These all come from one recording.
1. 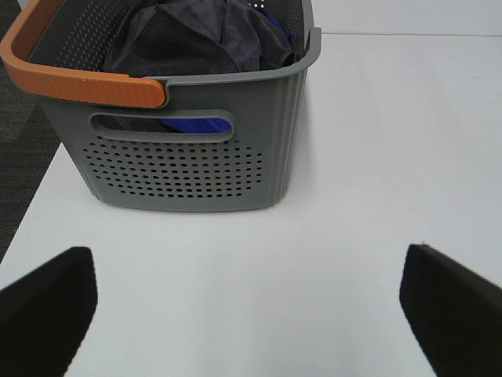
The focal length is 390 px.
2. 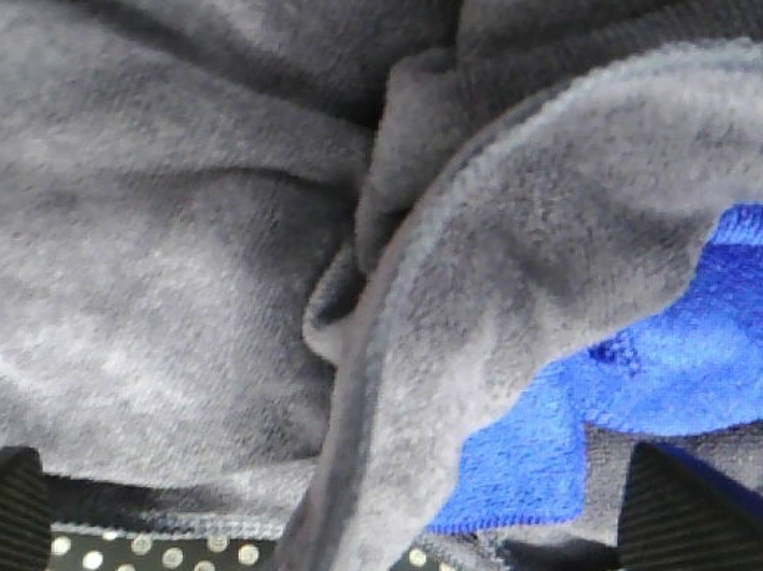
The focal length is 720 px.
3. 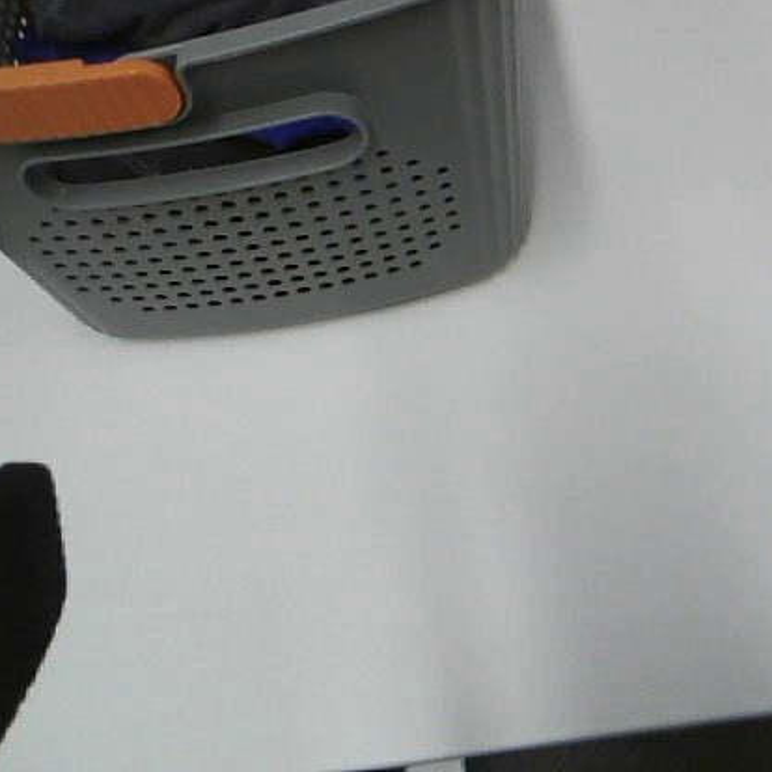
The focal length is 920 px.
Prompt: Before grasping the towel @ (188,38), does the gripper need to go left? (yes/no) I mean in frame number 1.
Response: Yes.

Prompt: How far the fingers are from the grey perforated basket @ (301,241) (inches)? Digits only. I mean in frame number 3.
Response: 10.3

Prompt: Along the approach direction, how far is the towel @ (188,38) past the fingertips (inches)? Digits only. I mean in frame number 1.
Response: 14.9

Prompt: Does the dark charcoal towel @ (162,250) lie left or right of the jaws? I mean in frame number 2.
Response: left

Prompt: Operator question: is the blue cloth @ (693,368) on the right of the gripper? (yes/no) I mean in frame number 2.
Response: Yes.

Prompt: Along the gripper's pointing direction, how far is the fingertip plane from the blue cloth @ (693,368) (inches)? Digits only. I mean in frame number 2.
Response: 1.6

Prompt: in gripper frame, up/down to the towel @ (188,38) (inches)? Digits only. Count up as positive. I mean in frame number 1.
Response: 2.2

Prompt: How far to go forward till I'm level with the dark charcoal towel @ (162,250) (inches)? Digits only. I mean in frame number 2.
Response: 1.6

